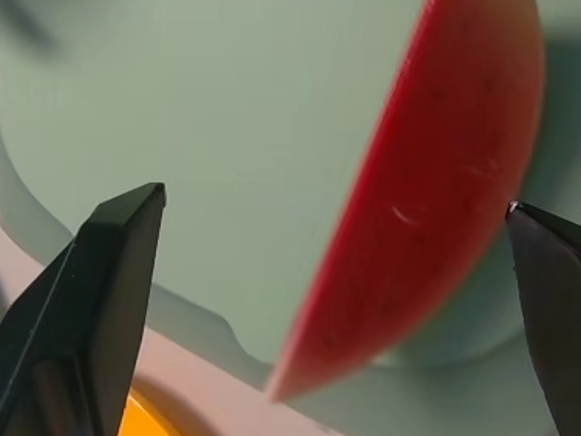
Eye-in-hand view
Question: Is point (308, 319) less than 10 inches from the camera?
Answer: Yes

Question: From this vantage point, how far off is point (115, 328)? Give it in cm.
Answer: 9.4 centimetres

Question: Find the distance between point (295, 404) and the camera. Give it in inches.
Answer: 9.7 inches

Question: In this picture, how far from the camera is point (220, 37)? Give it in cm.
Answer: 25.5 centimetres

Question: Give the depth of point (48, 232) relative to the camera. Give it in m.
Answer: 0.338 metres

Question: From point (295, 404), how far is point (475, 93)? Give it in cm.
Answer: 14.9 centimetres

